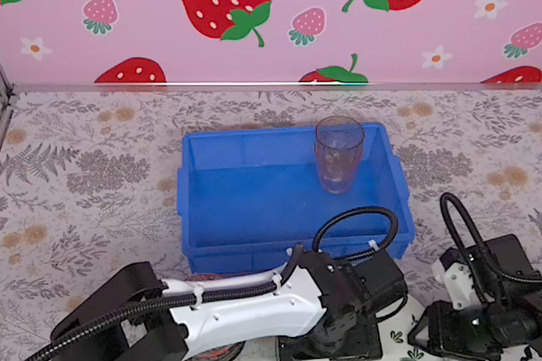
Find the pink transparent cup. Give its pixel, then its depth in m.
(339, 139), 1.048 m
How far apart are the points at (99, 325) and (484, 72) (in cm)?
107.0
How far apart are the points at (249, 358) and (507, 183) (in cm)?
57.9
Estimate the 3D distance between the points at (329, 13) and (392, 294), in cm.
62.2
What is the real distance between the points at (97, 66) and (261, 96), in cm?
35.3
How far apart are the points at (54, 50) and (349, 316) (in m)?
0.859
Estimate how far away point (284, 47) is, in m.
1.201
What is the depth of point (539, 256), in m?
0.992
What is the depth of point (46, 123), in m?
1.183
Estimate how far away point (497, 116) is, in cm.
120.1
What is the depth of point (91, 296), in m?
0.517
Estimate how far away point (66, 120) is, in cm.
118.6
